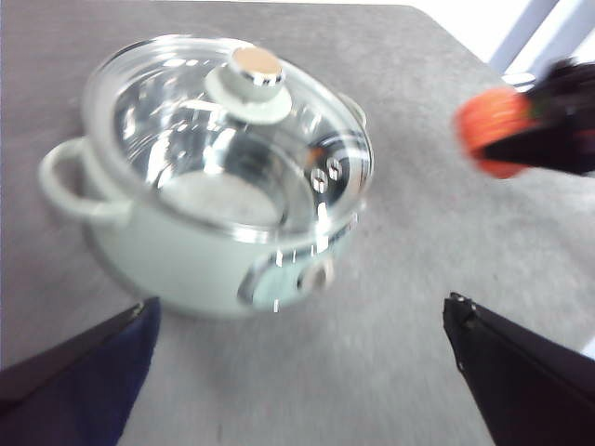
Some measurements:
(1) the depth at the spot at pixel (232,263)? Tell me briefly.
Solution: 0.314 metres.
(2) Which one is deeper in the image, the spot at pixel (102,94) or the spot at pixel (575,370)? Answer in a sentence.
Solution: The spot at pixel (102,94) is deeper.
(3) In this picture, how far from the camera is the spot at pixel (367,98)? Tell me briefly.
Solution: About 0.733 metres.
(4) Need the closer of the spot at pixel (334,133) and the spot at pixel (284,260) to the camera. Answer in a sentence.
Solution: The spot at pixel (284,260) is closer to the camera.
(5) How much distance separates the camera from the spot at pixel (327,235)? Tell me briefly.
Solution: 0.335 metres or so.
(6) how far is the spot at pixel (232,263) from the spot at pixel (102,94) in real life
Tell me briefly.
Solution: approx 0.170 metres
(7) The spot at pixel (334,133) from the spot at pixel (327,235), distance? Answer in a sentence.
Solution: It's about 0.134 metres.
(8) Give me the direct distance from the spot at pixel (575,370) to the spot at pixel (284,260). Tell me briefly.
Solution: Somewhere around 0.250 metres.
